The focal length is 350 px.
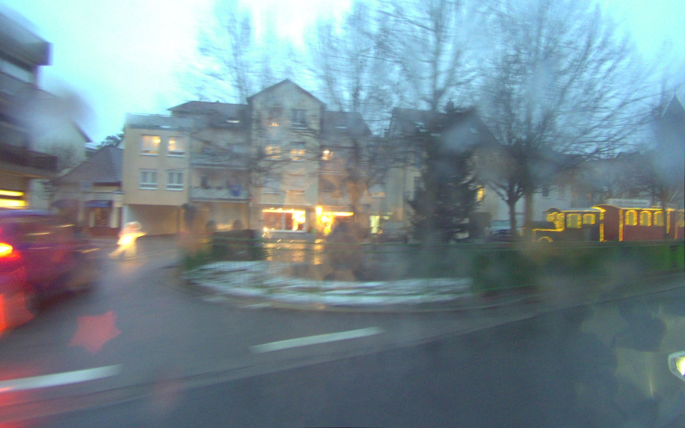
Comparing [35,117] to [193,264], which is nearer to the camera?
[193,264]

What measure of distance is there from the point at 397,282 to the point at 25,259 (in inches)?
238

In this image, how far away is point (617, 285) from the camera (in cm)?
821

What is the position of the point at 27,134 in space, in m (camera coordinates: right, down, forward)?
(-16.92, -4.21, 18.69)

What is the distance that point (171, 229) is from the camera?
34.9 meters

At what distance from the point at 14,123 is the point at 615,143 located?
27.0m

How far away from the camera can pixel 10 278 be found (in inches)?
170

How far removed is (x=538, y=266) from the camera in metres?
7.33

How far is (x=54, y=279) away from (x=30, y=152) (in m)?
18.8

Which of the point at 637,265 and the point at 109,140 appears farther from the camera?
the point at 109,140

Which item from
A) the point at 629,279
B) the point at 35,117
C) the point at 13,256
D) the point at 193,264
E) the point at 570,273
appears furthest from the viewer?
the point at 35,117

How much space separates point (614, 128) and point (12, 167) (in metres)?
25.5

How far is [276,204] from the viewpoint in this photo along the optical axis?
96.8 ft

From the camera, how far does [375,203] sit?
110 feet

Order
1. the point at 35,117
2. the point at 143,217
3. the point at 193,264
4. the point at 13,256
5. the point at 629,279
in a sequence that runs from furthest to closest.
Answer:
the point at 143,217 → the point at 35,117 → the point at 629,279 → the point at 193,264 → the point at 13,256

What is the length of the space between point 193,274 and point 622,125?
13205mm

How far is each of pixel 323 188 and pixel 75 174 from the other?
19.7m

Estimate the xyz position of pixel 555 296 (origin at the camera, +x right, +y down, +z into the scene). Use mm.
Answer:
(4191, 1521, 6998)

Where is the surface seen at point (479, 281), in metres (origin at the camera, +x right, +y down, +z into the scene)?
(2.55, 1.19, 6.67)

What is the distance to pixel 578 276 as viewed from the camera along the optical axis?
818 cm

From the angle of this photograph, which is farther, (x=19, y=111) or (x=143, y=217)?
(x=143, y=217)

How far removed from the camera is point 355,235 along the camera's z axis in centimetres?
936

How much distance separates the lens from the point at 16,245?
4.43m
